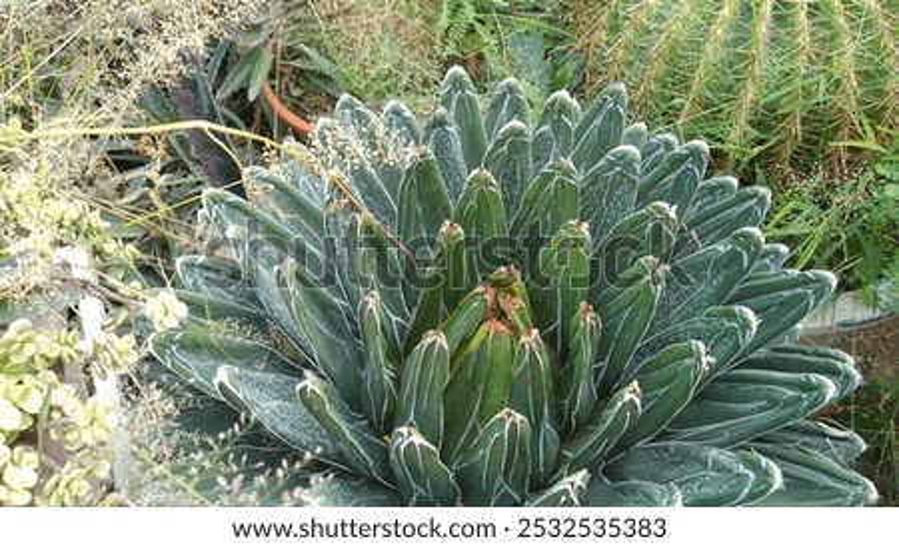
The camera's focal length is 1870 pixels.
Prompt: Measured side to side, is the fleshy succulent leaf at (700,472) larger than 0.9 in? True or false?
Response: true

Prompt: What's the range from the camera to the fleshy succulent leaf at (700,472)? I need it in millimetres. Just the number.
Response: 1297

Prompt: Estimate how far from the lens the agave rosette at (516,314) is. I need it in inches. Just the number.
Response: 49.7

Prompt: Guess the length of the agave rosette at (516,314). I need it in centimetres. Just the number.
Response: 48.9

